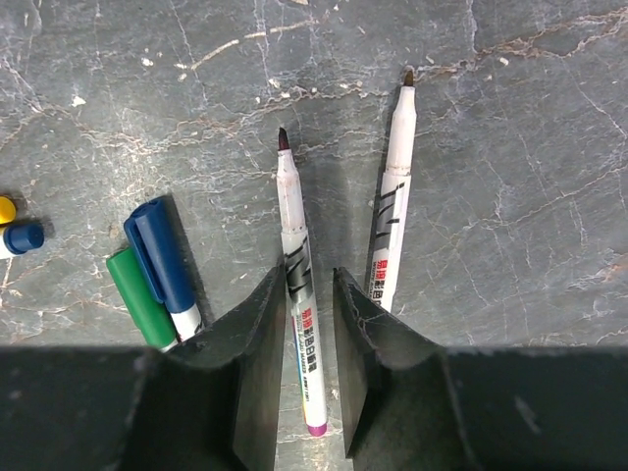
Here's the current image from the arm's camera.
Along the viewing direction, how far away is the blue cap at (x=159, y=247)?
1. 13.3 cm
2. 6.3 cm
1
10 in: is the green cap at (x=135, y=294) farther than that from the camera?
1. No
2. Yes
1
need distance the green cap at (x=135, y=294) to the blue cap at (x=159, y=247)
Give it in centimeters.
2.1 cm
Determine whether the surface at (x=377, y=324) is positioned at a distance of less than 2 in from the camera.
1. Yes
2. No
2
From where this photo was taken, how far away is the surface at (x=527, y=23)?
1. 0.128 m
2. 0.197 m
1
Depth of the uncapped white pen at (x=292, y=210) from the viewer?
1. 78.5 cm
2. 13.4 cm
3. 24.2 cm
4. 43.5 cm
2
